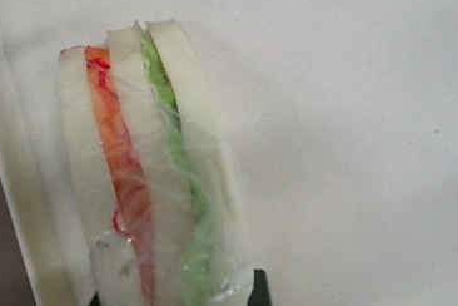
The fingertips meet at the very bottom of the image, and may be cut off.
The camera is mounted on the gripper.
Query: Suppose you drive the end effector forward by 0.1m. Would you still come up short of the tray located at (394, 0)? (Y/N)
Result: N.
Query: Does the tray lie left or right of the jaws?
Result: Right.
